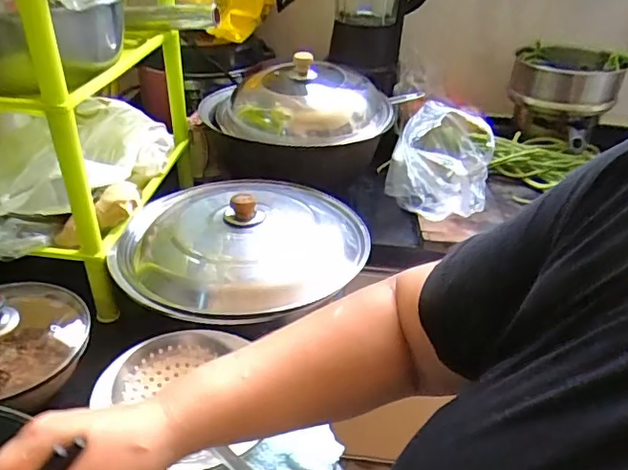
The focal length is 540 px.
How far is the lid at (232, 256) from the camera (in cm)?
72.9
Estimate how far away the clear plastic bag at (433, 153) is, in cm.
100.9
